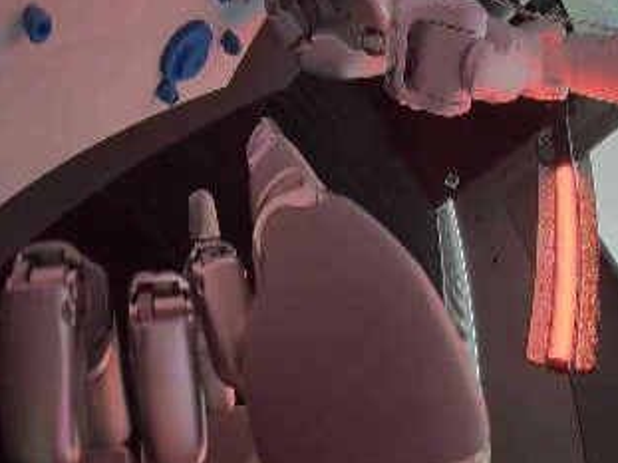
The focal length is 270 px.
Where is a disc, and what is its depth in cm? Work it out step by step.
Pixel: (187, 48)
Opposite edges: (164, 75), (209, 30)
Span in the image = sqrt((209 - 164)**2 + (75 - 30)**2) = 64 px
True span ~ 5.8 cm
Depth = focal length * true span / span in the image = 270 * 5.8 / 64 = 24.5 cm
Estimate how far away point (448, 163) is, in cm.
223.1
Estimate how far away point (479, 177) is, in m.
2.153
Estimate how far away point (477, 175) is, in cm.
215.6
